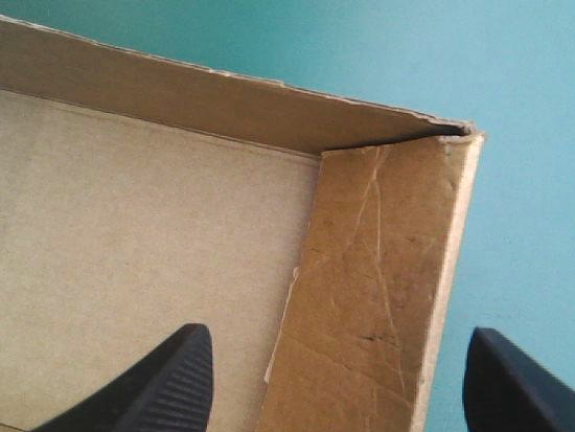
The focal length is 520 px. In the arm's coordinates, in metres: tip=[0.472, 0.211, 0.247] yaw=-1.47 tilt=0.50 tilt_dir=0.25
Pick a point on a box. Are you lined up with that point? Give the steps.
Box: at (175, 194)
Going straight down, the gripper lands at: (356, 325)
Offset right in the picture: about -0.097 m
Offset up in the picture: about 0.067 m
Picture right, in the arm's axes = (cos(yaw), sin(yaw)) = (cos(-1.47), sin(-1.47)) = (0.101, -0.995)
Picture up, in the arm's axes = (-sin(yaw), cos(yaw)) = (0.995, 0.101)
Move = offset right * picture right + offset up * picture up = -0.097 * (0.101, -0.995) + 0.067 * (0.995, 0.101) = (0.057, 0.103) m
Target = tip + move = (0.472, 0.211) + (0.057, 0.103) = (0.529, 0.314) m
Distance to move = sqrt(0.057^2 + 0.103^2) = 0.118 m
Lined up (within 0.02 m)? 0.118 >= 0.02, so no
